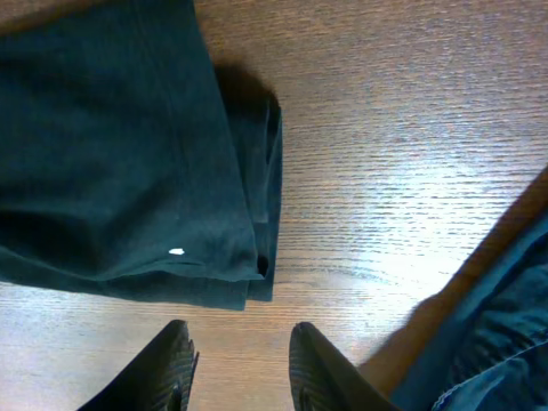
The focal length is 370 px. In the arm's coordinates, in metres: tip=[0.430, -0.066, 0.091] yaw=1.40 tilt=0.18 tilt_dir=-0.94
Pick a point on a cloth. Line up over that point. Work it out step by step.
Cloth: pixel (78, 177)
Spot straight below the gripper: (263, 183)
Error right in the image ≈ -0.091 m
Error up in the image ≈ -0.006 m
Image right, in the arm's axes = (cos(yaw), sin(yaw)) = (cos(1.40), sin(1.40)) = (0.170, 0.985)
Image up, in the arm's axes = (-sin(yaw), cos(yaw)) = (-0.985, 0.170)
Move = error right × image right + error up × image up = -0.091 × (0.170, 0.985) + (-0.006) × (-0.985, 0.170) = (-0.010, -0.091) m
New position = tip + move = (0.430, -0.066) + (-0.010, -0.091) = (0.420, -0.157) m
Length of the move = √((-0.010)² + (-0.091)²) = 0.092 m
Lined up already (within 0.02 m)? 0.092 ≥ 0.02, so no
